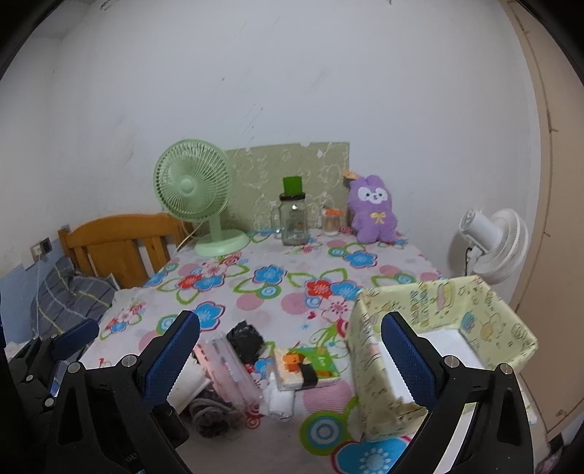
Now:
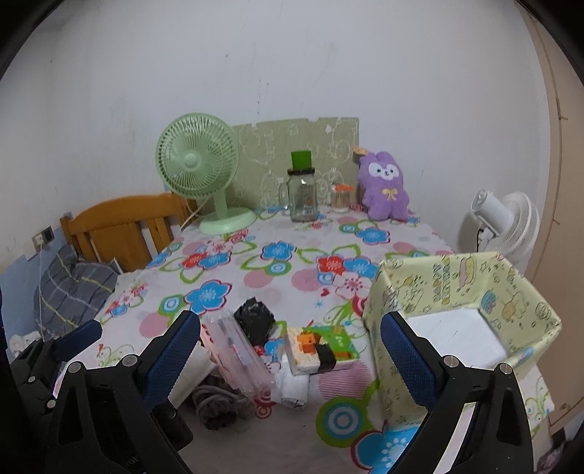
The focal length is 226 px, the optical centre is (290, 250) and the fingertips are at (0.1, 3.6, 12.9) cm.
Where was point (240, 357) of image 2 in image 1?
[232, 374]
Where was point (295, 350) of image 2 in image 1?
[280, 369]
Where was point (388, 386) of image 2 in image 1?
[364, 402]
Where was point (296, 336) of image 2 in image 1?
[282, 357]
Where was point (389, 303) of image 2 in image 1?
[363, 329]
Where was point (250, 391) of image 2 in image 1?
[240, 404]
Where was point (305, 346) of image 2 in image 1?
[290, 365]
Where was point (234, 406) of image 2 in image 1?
[227, 417]
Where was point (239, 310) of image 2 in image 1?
[231, 332]
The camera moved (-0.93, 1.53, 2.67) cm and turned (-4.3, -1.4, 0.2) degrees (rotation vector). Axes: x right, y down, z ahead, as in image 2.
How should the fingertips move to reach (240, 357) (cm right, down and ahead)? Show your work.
In image 1: (232, 374)
Lens distortion: too large to triangulate
Depth ≈ 20.6 cm
Right of the camera ≈ -5.1 cm
Down from the camera ≈ 10.9 cm
Offset = (right, down, depth) − fingertips = (-5.1, 10.9, 20.6) − (0.1, 3.6, 12.9) = (-5.2, 7.3, 7.7) cm
Between the fingers? no
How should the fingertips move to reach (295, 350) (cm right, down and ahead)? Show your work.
In image 1: (280, 369)
Lens distortion: too large to triangulate
Depth ≈ 20.9 cm
Right of the camera ≈ 0.5 cm
Down from the camera ≈ 10.0 cm
Offset = (right, down, depth) − fingertips = (0.5, 10.0, 20.9) − (0.1, 3.6, 12.9) = (0.4, 6.4, 8.0) cm
Between the fingers? no
